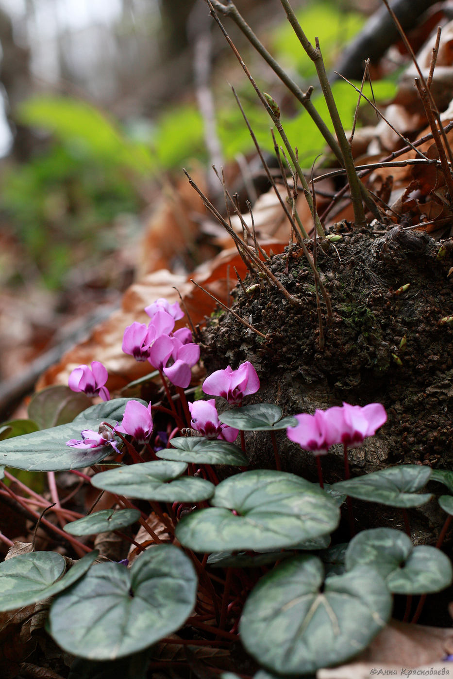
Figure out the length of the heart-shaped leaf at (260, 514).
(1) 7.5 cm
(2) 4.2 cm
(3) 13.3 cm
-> 2
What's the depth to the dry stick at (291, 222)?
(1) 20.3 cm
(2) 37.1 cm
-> 1
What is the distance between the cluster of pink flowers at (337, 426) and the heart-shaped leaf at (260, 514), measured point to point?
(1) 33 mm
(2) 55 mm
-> 1
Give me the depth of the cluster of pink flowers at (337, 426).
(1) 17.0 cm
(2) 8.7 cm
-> 1
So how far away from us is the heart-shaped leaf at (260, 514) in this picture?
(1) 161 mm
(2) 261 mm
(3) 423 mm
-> 1
